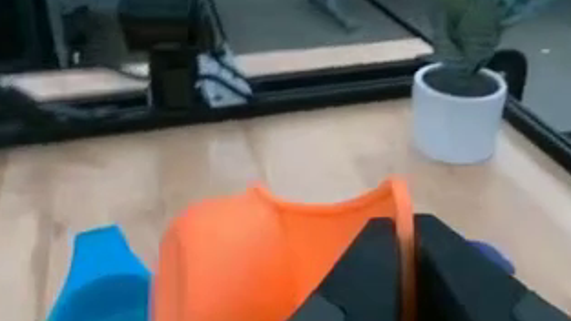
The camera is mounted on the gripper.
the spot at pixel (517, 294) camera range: 7.1 cm
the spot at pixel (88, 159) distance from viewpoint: 59.7 cm
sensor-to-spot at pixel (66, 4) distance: 294.3 cm
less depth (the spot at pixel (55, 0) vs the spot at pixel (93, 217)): the spot at pixel (93, 217)
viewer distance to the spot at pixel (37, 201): 53.9 cm
